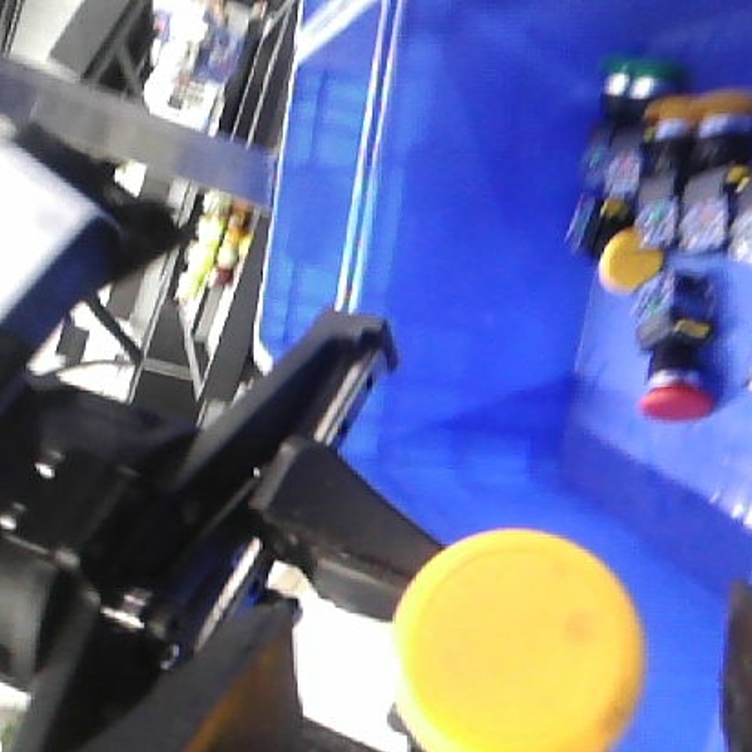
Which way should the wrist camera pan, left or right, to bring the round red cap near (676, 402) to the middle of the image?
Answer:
Right
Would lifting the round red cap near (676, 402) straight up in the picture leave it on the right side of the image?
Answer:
Yes
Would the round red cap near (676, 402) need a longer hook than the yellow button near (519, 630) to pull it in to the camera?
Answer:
Yes
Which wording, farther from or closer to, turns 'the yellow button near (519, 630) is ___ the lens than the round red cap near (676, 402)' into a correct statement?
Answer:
Closer to
